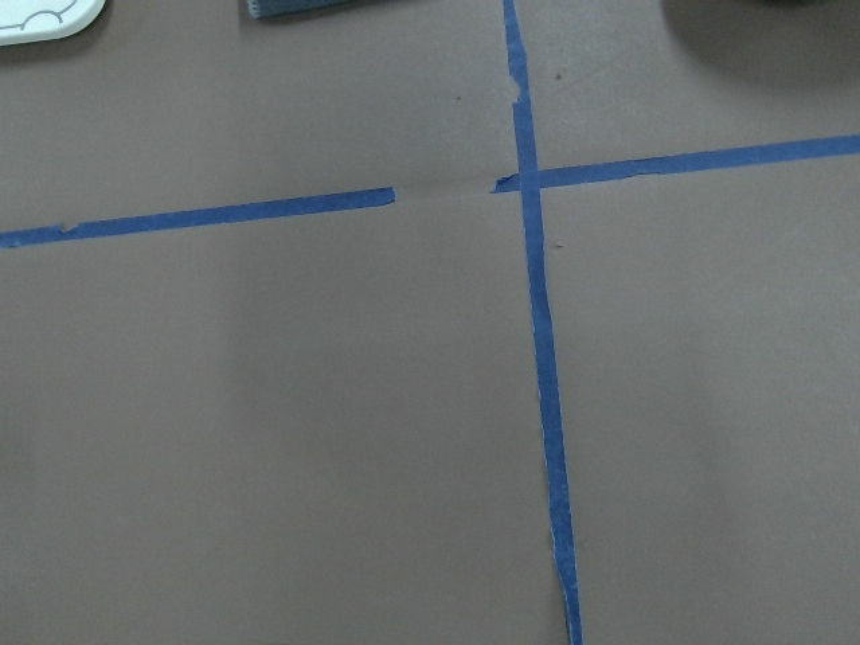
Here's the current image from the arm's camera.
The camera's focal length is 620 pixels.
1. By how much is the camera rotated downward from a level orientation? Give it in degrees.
77 degrees
